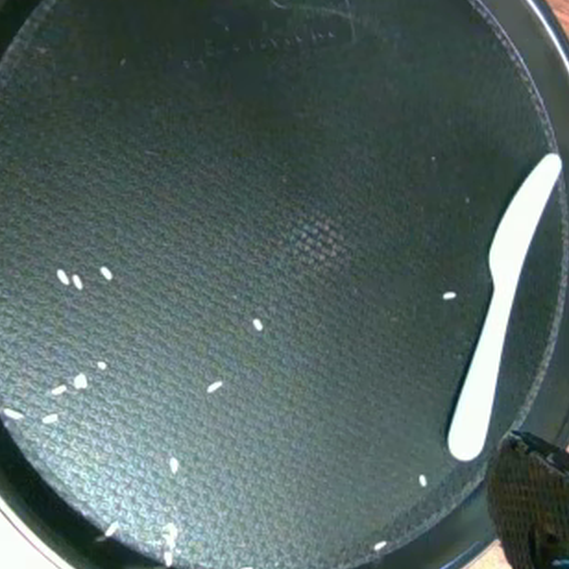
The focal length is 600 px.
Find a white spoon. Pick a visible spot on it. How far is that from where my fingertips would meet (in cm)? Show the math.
Where the fingertips would meet: at (201, 466), depth ≈ 9.5 cm
White spoon: at (525, 209), depth ≈ 33.0 cm
Forward = object depth - fingertip depth = 33.0 - 9.5 = 23.5 cm
Right of the fingertips ≈ 17.6 cm
Down from the fingertips ≈ -5.8 cm
Straight-line distance = sqrt(forward^2 + right^2 + down^2) = sqrt(23.5^2 + 17.6^2 + (-5.8)^2) = 29.9 cm
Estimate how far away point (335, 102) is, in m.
0.295
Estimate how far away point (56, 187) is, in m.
0.250
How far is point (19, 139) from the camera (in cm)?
24.5
